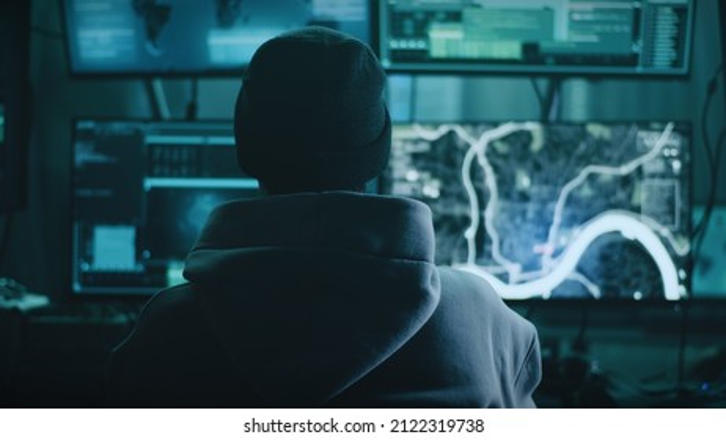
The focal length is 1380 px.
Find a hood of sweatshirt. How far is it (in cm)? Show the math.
Location: (313, 286)
Edges: (206, 311), (432, 261)
Span in pixels = √((432 − 206)² + (311 − 261)²) = 231 px
Physical span ≈ 29.5 cm
Depth = focal length × physical span / span in pixels = 1380 × 29.5 / 231 = 176.2 cm
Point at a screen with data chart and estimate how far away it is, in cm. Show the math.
Location: (146, 198)
Edges: (73, 289), (209, 121)
Span in pixels = √((209 − 73)² + (289 − 121)²) = 216 px
Physical span ≈ 40.7 cm
Depth = focal length × physical span / span in pixels = 1380 × 40.7 / 216 = 260.0 cm
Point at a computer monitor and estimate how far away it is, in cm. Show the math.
Location: (553, 203)
Edges: (384, 175), (689, 228)
Span in pixels = √((689 − 384)² + (228 − 175)²) = 310 px
Physical span ≈ 56.5 cm
Depth = focal length × physical span / span in pixels = 1380 × 56.5 / 310 = 251.5 cm
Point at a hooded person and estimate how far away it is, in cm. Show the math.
Location: (322, 269)
Edges: (256, 52), (363, 404)
Span in pixels = √((363 − 256)² + (404 − 52)²) = 368 px
Physical span ≈ 47.4 cm
Depth = focal length × physical span / span in pixels = 1380 × 47.4 / 368 = 177.8 cm
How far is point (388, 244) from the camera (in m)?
1.760
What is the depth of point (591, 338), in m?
2.715
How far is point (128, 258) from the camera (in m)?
2.585
